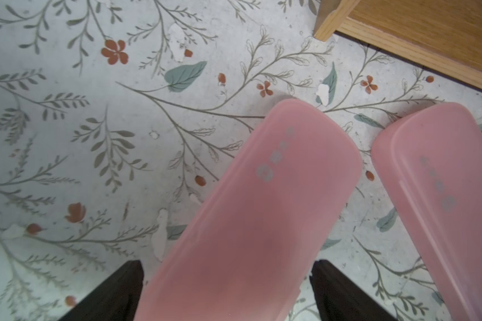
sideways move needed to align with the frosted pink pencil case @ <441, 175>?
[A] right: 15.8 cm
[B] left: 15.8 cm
A
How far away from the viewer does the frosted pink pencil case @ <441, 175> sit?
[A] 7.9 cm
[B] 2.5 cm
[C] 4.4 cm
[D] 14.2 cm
D
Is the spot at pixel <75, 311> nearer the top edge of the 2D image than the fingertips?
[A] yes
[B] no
B
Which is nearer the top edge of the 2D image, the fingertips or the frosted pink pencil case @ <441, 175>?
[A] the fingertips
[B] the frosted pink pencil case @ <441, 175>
B
